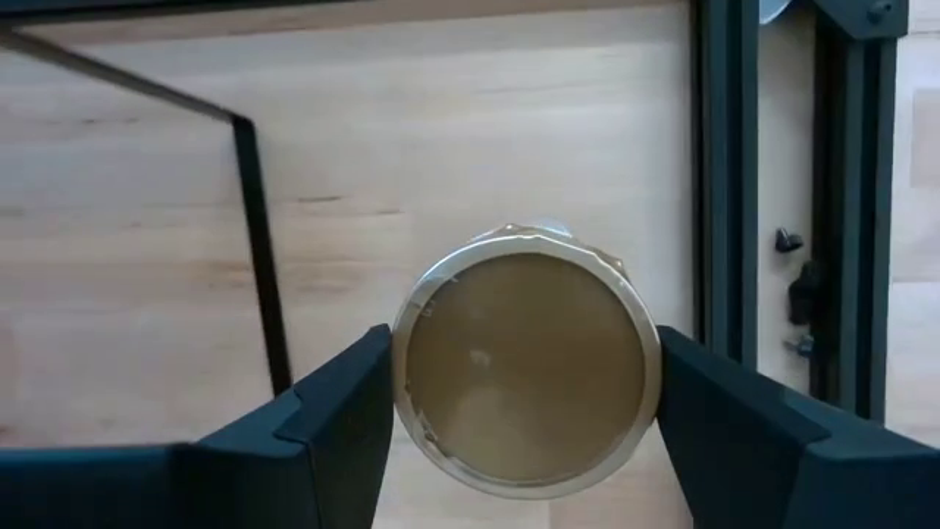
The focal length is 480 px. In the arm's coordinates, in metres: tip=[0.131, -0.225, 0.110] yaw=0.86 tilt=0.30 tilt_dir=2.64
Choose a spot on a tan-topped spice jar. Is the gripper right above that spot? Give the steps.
Tan-topped spice jar: pixel (525, 373)
Going straight down, the gripper lands at: (523, 346)
Error right in the picture ≈ 0.000 m
Error up in the picture ≈ -0.001 m
Picture right, in the arm's axes = (cos(yaw), sin(yaw)) = (cos(0.86), sin(0.86)) = (0.652, 0.758)
Picture up, in the arm's axes = (-sin(yaw), cos(yaw)) = (-0.758, 0.652)
Move = error right × picture right + error up × picture up = 0.000 × (0.652, 0.758) + (-0.001) × (-0.758, 0.652) = (0.001, -0.001) m
New position = tip + move = (0.131, -0.225) + (0.001, -0.001) = (0.132, -0.226) m
Length of the move = √(0.001² + (-0.001)²) = 0.001 m
Lined up (within 0.02 m)? 0.001 < 0.02, so yes
